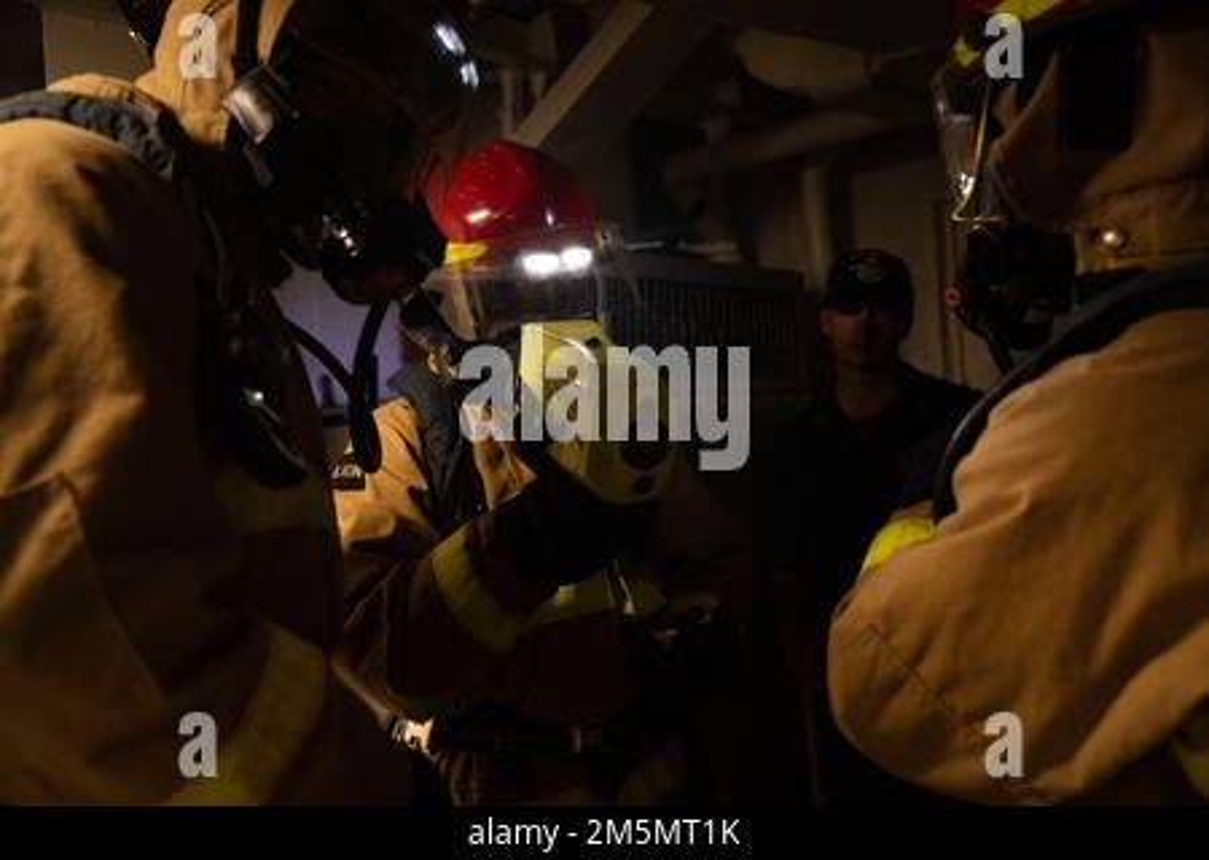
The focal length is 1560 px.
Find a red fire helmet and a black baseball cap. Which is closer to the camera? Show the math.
Red fire helmet: pixel (517, 243), depth ≈ 246.5 cm
Black baseball cap: pixel (869, 283), depth ≈ 320.7 cm
Compare the depths: 246.5 < 320.7
Closer to the camera: red fire helmet
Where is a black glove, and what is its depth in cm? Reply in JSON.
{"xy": [565, 528], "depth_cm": 197.4}
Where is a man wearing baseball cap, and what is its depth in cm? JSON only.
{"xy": [863, 463], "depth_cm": 309.1}
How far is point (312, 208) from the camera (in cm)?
172.5
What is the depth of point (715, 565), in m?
2.461
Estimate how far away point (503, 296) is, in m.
2.388
